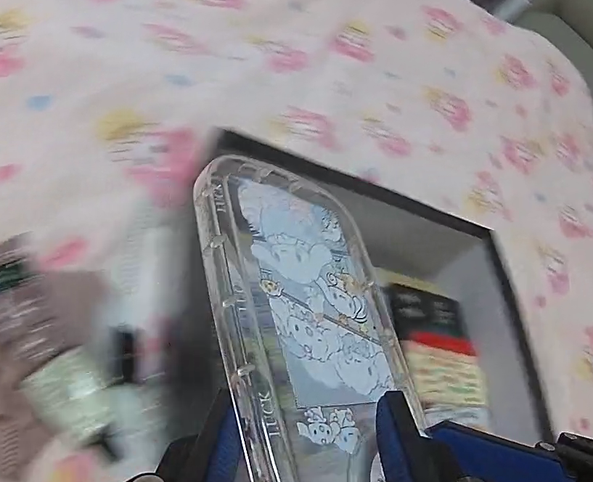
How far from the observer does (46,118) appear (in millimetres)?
325

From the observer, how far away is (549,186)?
71.2 centimetres

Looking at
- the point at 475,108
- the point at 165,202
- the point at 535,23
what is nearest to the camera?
the point at 165,202

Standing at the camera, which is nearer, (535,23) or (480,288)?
(480,288)

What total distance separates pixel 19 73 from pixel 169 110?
150mm

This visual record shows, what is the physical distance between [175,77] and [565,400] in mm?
576

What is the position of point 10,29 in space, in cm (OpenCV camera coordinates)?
(-27.3, -21.2, 32.9)

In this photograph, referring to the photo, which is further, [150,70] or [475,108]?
[475,108]

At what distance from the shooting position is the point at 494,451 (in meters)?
0.140

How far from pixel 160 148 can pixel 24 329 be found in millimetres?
207

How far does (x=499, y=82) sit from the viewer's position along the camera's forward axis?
777mm

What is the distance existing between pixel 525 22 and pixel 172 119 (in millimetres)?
1250

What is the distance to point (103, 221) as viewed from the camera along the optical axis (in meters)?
0.316

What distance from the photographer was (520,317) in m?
0.373

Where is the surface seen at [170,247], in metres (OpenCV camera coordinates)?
(-0.095, 0.004, 0.327)

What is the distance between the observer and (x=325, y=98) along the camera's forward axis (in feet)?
1.949

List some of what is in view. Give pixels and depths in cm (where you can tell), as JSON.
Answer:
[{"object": "pink blanket", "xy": [19, 33], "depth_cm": 33.4}, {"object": "clear phone case", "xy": [310, 366]}]

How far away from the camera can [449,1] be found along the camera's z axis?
80.2cm
